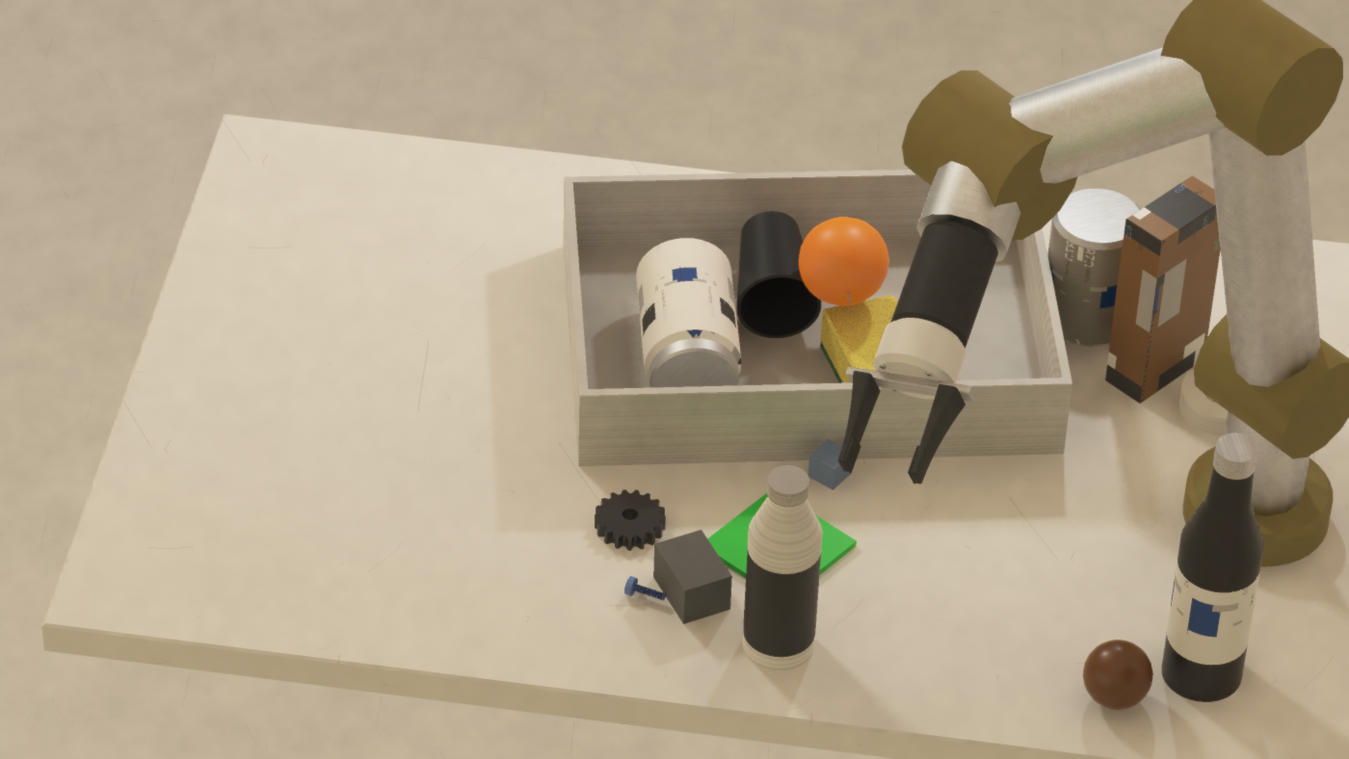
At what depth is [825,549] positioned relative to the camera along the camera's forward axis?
10.898 feet

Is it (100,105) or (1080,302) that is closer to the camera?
(1080,302)

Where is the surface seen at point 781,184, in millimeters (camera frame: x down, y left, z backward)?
(-158, -87, -3541)

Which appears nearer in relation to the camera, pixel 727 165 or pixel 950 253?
pixel 950 253

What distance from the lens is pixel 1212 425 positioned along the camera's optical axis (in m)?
3.429

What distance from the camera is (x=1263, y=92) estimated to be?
2940 mm

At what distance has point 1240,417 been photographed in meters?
3.258

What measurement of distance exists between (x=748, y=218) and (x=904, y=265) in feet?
0.438

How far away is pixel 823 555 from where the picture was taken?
130.60 inches

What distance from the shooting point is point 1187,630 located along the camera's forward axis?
125.28 inches

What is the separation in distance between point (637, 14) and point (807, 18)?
0.645 ft

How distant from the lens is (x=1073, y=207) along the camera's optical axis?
11.366 feet

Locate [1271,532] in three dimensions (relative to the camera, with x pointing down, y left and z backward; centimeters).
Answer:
(11.6, -45.2, -330.7)

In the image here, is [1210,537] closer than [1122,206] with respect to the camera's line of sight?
Yes

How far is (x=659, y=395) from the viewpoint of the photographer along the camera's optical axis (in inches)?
131.68

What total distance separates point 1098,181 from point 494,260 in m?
1.411

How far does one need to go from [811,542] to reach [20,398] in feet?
5.169
